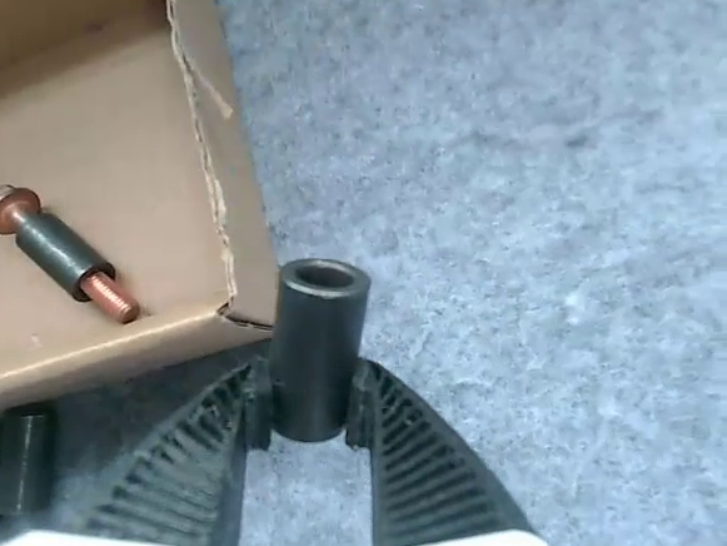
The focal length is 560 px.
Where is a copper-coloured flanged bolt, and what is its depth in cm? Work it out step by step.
Location: (49, 243)
Endpoints: (47, 273), (78, 236)
Size in the image = sqrt((78 - 47)^2 + (273 - 236)^2) = 48 px
Real size ≈ 1.7 cm
Distance from the camera = focal length * real size / size in the image = 560 * 1.7 / 48 = 19.8 cm
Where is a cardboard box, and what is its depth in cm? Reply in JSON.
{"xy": [80, 88], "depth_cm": 23.6}
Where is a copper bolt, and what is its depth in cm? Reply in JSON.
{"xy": [10, 206], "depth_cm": 21.3}
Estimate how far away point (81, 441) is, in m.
0.209
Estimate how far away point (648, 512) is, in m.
0.160
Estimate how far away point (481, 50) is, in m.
0.197
